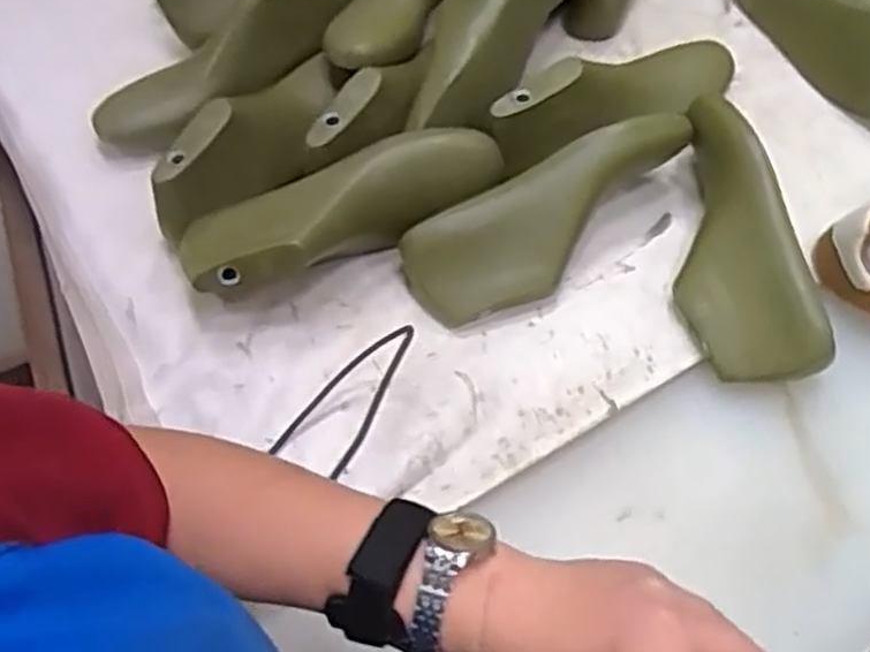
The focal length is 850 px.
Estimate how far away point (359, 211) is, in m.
0.651
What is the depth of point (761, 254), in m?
0.660
